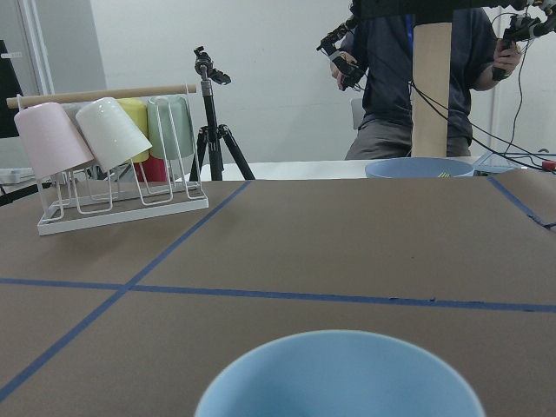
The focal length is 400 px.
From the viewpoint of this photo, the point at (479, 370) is 23.9 centimetres away.
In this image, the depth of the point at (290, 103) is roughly 256.1 centimetres.
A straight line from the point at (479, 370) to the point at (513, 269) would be 14.8 centimetres long.
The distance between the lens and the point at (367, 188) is 62.7 centimetres.
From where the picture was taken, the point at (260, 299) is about 33.6 centimetres away.
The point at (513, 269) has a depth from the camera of 35.1 centimetres.
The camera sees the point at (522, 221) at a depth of 45.3 centimetres.
